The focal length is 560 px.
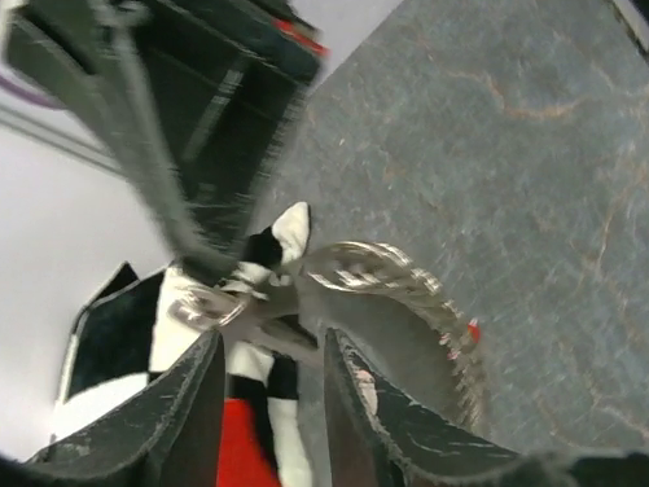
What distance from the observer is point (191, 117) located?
0.563ft

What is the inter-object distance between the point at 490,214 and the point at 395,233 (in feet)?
0.391

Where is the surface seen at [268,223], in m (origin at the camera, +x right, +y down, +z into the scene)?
(-0.087, -0.030, 0.852)

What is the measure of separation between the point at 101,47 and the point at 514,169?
1.443ft

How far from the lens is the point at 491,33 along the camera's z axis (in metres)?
0.627

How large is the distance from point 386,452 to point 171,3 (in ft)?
0.518

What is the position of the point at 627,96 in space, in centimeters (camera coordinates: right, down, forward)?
(24.3, -11.8, 47.7)

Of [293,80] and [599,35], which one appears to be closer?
[293,80]

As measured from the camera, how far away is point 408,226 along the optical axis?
615mm

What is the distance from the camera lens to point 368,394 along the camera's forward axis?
0.100 metres

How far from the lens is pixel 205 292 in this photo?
14.9 cm

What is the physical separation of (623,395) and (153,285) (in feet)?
1.640

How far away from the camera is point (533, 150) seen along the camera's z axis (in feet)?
1.732

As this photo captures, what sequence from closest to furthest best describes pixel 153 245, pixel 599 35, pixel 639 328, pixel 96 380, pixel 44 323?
pixel 639 328 → pixel 599 35 → pixel 96 380 → pixel 44 323 → pixel 153 245

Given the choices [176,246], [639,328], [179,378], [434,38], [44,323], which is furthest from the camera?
[44,323]

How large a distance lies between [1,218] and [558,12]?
0.777 metres

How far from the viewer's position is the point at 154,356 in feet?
1.969

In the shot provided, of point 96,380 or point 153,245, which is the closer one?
point 96,380

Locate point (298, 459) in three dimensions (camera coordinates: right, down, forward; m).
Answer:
(-0.029, 0.231, 0.589)

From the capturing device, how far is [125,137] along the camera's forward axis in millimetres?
166

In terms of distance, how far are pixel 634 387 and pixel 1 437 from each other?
2.272 ft

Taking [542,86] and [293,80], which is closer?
[293,80]

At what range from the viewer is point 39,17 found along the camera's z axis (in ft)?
0.588
